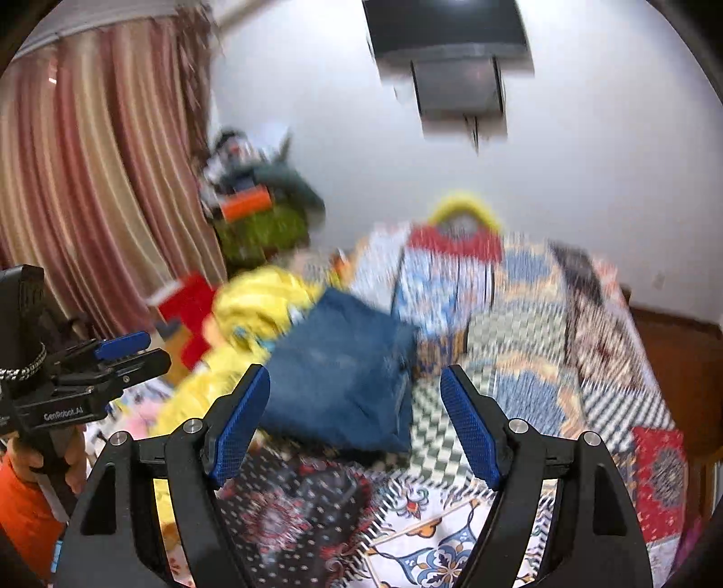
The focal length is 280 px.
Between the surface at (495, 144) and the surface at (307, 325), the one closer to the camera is the surface at (307, 325).
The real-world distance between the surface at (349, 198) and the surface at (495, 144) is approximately 87.5 centimetres.
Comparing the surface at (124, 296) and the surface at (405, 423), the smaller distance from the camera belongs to the surface at (405, 423).
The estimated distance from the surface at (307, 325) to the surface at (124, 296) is 139.2 centimetres.
